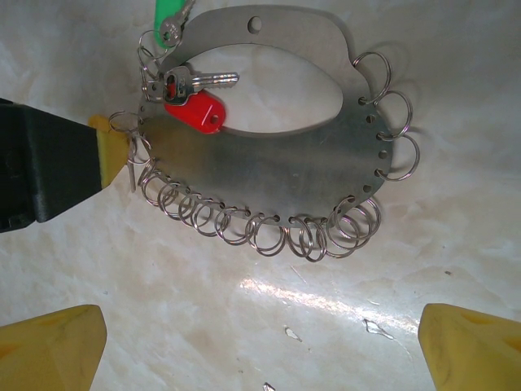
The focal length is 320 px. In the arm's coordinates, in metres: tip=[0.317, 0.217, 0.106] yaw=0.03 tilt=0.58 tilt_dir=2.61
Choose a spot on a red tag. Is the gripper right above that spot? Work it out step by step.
Red tag: pixel (203, 112)
Going straight down, the gripper lands at: (345, 240)
Offset right in the image ≈ -0.089 m
Offset up in the image ≈ 0.073 m
Image right, in the arm's axes = (cos(yaw), sin(yaw)) = (cos(0.03), sin(0.03)) = (1.000, 0.030)
Image up, in the arm's axes = (-sin(yaw), cos(yaw)) = (-0.030, 1.000)
Move = offset right × image right + offset up × image up = -0.089 × (1.000, 0.030) + 0.073 × (-0.030, 1.000) = (-0.091, 0.070) m
Goal = tip + move = (0.317, 0.217) + (-0.091, 0.070) = (0.226, 0.287) m
Length of the move = √((-0.091)² + 0.070²) = 0.115 m
Lined up (within 0.02 m)? 0.115 ≥ 0.02, so no
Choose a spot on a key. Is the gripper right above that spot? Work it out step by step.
Key: pixel (181, 85)
Going straight down, the gripper lands at: (345, 240)
Offset right in the image ≈ -0.106 m
Offset up in the image ≈ 0.090 m
Image right, in the arm's axes = (cos(yaw), sin(yaw)) = (cos(0.03), sin(0.03)) = (1.000, 0.030)
Image up, in the arm's axes = (-sin(yaw), cos(yaw)) = (-0.030, 1.000)
Move = offset right × image right + offset up × image up = -0.106 × (1.000, 0.030) + 0.090 × (-0.030, 1.000) = (-0.109, 0.087) m
Goal = tip + move = (0.317, 0.217) + (-0.109, 0.087) = (0.208, 0.304) m
Length of the move = √((-0.109)² + 0.087²) = 0.139 m
Lined up (within 0.02 m)? 0.139 ≥ 0.02, so no
